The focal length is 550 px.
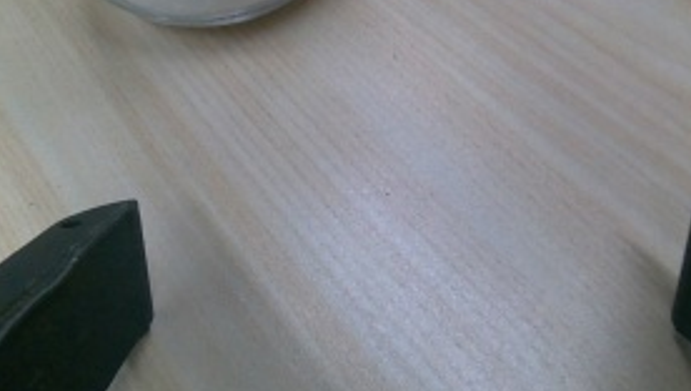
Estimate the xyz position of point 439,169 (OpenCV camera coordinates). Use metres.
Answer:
(0.026, -0.007, 0.147)

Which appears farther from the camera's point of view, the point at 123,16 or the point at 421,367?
the point at 123,16

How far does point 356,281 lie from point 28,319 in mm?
79

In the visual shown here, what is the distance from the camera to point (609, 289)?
13.1cm

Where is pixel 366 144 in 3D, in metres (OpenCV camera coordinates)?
(0.006, -0.014, 0.151)

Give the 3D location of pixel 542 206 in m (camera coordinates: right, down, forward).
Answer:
(0.052, 0.003, 0.142)

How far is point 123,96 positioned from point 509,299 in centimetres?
12.1

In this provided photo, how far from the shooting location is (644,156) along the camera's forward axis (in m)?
0.147

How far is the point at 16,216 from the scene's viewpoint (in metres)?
0.145

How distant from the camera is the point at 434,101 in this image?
0.514 ft

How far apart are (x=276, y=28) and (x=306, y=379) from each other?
105 millimetres

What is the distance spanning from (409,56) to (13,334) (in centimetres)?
12.9

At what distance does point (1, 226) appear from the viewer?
0.143 m

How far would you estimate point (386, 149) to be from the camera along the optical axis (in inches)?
5.91

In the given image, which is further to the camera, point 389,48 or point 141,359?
point 389,48

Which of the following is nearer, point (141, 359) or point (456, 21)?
point (141, 359)

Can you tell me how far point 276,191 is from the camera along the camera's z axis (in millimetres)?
146

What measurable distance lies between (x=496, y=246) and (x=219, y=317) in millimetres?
71

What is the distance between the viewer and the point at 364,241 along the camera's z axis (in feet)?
0.455

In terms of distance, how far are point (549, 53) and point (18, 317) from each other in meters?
0.151

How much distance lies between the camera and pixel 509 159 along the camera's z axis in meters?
0.148
